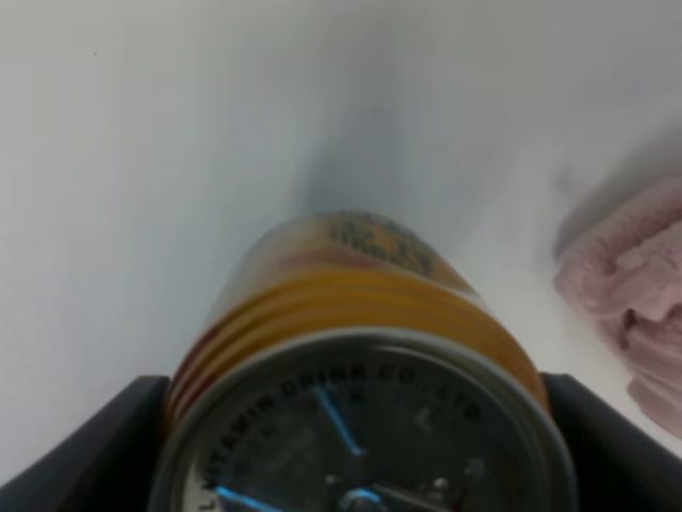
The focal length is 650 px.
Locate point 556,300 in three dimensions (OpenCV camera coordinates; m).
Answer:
(0.073, 0.015, 0.225)

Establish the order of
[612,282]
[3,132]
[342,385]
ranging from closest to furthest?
[342,385] < [612,282] < [3,132]

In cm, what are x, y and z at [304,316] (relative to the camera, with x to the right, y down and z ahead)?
(-0.5, 0.8, 8.8)

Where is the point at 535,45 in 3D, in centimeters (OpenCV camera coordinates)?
(6.2, -6.9, 21.3)

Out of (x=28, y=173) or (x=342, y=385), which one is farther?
(x=28, y=173)

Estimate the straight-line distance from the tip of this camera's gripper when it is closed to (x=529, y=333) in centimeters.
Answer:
12.3

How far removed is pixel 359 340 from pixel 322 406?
1.0 centimetres

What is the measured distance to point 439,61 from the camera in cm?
21.2

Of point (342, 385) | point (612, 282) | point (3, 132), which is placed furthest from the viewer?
point (3, 132)

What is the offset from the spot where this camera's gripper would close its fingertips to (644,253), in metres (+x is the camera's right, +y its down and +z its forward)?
(0.080, -0.031, 0.061)

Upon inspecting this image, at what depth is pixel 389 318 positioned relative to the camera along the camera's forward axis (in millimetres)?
86

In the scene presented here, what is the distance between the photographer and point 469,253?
0.22 metres

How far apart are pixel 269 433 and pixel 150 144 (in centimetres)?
14.9

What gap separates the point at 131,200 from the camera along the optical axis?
0.21 metres

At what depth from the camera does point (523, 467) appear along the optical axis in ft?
0.29

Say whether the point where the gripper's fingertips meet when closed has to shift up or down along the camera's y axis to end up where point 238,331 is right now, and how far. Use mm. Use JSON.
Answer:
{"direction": "up", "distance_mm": 19}

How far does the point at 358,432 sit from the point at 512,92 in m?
0.16

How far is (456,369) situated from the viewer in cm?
8.4

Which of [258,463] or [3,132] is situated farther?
[3,132]

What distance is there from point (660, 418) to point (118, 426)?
5.88 inches

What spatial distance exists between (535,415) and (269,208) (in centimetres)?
14.0

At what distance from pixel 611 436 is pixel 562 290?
109 millimetres

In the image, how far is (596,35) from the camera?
8.42 inches

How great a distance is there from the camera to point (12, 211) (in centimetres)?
21.4

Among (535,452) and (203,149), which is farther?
(203,149)

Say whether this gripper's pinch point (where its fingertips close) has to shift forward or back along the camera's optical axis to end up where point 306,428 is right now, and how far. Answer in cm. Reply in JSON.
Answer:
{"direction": "back", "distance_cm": 3.5}

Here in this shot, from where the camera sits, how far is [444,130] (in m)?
0.21
